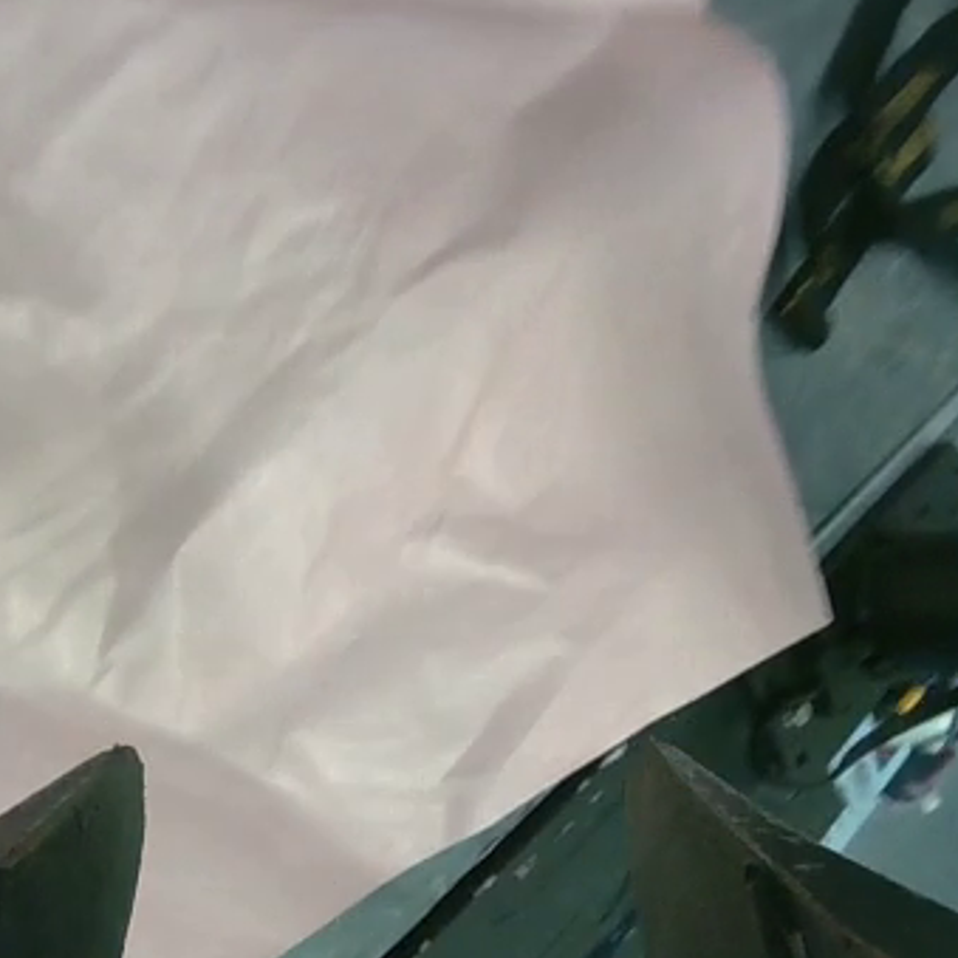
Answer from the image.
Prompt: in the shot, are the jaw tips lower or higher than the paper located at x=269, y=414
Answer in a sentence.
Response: The jaw tips are lower in the shot.

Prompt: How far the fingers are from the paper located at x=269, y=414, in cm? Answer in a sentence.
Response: The gap from the gripper tips to the paper located at x=269, y=414 is around 19.3 cm.

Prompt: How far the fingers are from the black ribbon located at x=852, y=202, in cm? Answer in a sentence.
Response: The gap from the gripper tips to the black ribbon located at x=852, y=202 is around 44.4 cm.

